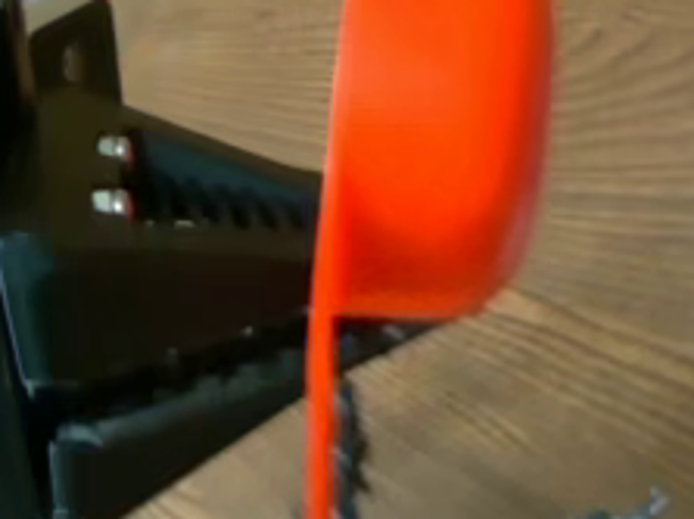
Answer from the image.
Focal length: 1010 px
**Tell me how far into the scene the spot at (645, 259) sits, measured from the camera.**
380mm

**Say the depth of the spot at (623, 240).**
390mm

**As seen in the photo, which lies farther from the camera: the spot at (487, 20) or the spot at (676, 489)?**
the spot at (676, 489)

**Quick one: depth of the spot at (48, 247)?**
126mm

**Can you tell how far the spot at (465, 125) is from the camera?**
128mm

**From the camera, how far is the spot at (166, 160)?**
169mm

